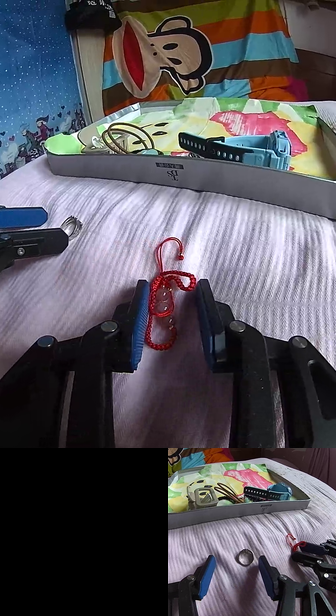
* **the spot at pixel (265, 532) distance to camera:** 16.0 cm
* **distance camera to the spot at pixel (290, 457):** 101.0 cm
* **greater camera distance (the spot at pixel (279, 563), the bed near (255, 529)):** the bed near (255, 529)
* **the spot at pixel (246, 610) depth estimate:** 8.1 cm
